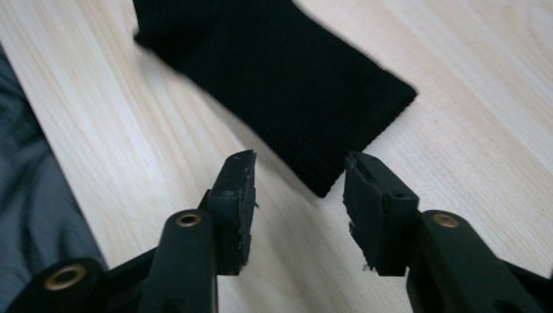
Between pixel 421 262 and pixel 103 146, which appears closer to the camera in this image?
pixel 421 262

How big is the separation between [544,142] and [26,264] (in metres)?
0.24

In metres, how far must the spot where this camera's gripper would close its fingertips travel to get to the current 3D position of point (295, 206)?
0.02

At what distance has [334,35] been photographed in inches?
5.92

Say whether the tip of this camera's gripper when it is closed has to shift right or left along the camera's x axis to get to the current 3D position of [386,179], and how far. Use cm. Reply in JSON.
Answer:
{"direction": "right", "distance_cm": 2.2}

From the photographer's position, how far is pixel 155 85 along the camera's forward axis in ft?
0.46

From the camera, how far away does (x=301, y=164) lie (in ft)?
0.43

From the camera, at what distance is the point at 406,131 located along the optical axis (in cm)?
13.9

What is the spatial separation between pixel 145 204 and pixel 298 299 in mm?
78

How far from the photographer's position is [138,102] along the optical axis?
138 mm

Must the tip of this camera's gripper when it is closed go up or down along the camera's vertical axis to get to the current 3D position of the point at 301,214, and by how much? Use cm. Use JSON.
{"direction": "down", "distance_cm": 2.0}

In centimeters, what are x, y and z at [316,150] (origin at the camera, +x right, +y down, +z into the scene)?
(1.8, -0.2, 12.8)

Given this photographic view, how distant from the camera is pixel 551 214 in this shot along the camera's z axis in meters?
0.13

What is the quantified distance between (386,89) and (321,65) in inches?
1.35

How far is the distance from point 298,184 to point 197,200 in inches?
1.80

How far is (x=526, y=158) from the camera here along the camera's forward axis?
0.450 feet

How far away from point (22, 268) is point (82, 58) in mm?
100

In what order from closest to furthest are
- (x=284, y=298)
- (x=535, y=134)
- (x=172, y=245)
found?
(x=172, y=245) → (x=284, y=298) → (x=535, y=134)

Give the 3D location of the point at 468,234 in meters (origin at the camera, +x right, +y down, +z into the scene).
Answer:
(0.043, 0.017, 0.063)

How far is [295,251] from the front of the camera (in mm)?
123

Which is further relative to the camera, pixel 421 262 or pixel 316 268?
pixel 316 268

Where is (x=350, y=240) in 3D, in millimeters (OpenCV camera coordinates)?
(33, 37, 124)

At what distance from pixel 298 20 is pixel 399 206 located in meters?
0.12

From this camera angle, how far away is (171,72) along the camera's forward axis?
0.14 meters

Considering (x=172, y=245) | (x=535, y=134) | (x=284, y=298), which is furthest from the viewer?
(x=535, y=134)

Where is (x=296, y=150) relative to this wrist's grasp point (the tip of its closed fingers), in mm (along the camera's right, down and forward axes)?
(1, -9, 20)

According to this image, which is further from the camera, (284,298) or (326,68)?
(326,68)
